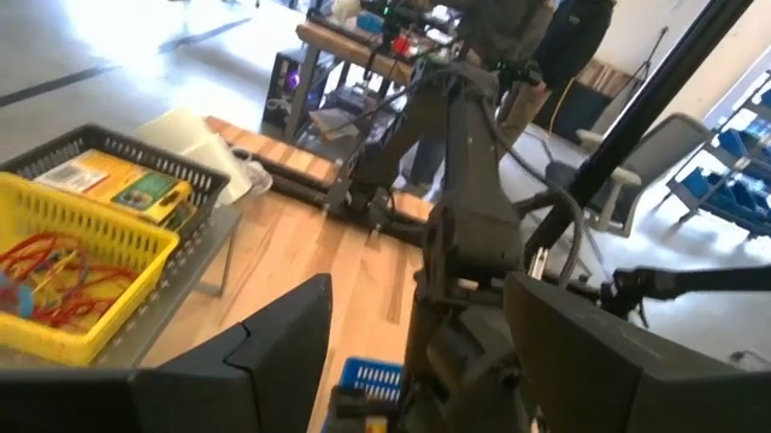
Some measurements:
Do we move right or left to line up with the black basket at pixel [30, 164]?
Left
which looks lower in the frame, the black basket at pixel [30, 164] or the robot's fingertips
The robot's fingertips
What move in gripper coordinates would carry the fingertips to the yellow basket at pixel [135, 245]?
22.5 cm left, 7.7 cm down and 20.4 cm forward
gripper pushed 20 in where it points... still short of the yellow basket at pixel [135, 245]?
No
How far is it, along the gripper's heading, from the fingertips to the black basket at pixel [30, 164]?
24.3 cm
